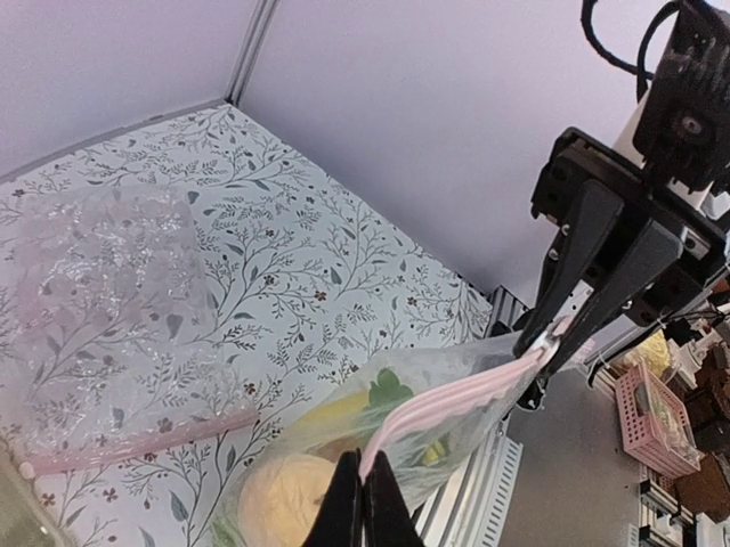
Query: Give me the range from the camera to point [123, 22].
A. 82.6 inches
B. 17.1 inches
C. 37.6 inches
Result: B. 17.1 inches
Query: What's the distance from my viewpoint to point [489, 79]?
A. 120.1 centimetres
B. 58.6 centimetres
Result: B. 58.6 centimetres
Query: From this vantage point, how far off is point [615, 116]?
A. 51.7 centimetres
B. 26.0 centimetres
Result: A. 51.7 centimetres
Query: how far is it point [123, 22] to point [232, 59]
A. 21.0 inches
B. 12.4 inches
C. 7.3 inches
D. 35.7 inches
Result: B. 12.4 inches
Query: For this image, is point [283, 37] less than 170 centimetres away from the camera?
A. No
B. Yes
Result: B. Yes
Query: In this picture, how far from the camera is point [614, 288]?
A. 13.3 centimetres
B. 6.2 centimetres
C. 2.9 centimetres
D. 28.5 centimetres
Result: A. 13.3 centimetres
